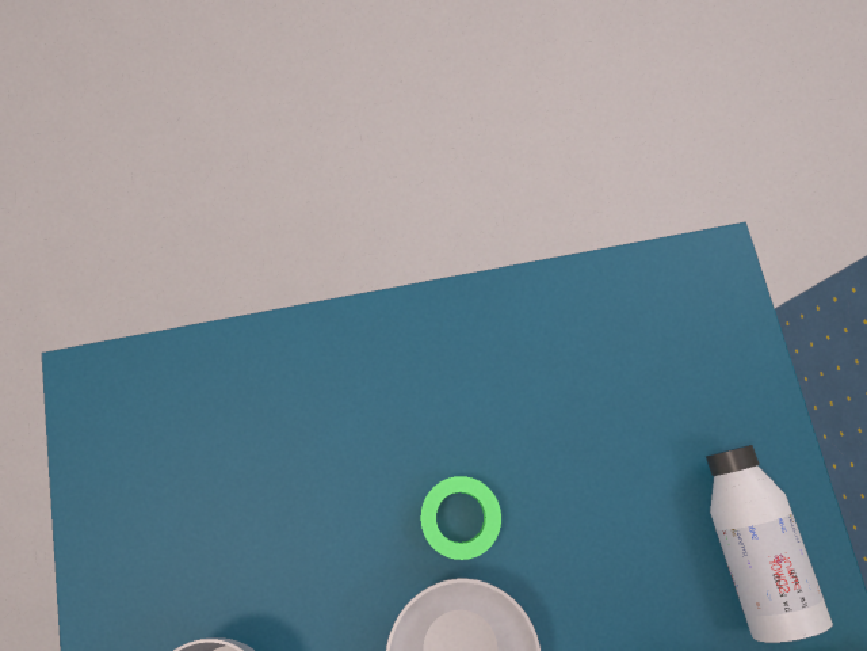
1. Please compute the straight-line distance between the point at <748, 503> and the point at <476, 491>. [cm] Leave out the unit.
16.7
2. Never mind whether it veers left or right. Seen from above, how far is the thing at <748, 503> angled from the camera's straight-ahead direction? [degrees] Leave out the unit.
17
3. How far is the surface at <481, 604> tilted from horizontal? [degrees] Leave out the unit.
45
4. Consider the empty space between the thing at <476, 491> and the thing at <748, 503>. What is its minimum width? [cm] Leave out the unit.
13.5
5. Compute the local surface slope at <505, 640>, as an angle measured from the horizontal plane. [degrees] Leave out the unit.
43
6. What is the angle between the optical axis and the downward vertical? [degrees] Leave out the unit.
14
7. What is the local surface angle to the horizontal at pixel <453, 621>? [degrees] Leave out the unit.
0
